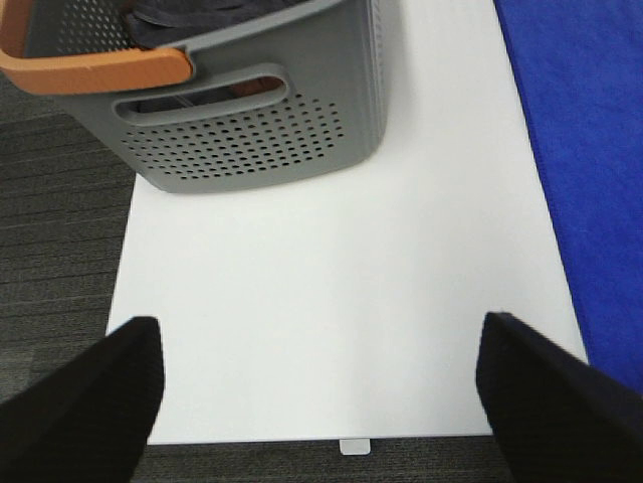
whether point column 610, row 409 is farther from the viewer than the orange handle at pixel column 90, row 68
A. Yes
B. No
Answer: B
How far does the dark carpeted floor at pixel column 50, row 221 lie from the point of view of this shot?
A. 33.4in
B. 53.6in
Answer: B
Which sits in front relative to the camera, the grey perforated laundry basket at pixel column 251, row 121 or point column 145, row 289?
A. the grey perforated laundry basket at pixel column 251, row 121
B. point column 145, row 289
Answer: A
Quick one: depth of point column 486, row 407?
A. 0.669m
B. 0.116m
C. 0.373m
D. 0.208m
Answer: B
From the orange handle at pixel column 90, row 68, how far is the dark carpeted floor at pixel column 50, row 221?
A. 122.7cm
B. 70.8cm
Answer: A
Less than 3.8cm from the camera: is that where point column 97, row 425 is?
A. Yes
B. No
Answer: B
